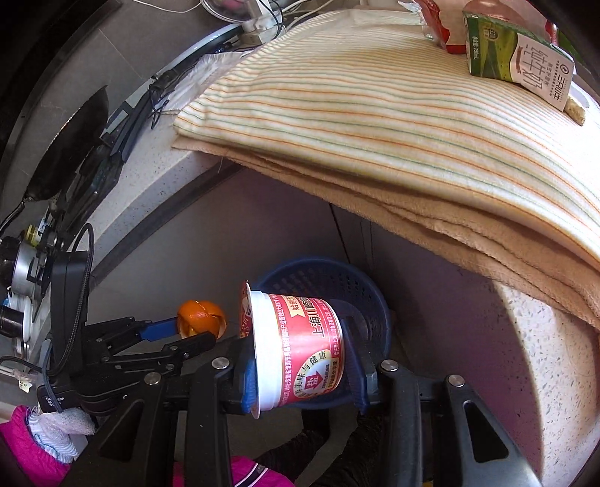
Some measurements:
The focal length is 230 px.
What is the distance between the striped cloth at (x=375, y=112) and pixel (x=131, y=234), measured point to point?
299 mm

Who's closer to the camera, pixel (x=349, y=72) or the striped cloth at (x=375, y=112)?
the striped cloth at (x=375, y=112)

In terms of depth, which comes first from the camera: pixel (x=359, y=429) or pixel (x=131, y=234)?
pixel (x=131, y=234)

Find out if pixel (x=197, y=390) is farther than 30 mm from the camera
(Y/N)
Y

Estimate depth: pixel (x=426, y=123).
103 mm

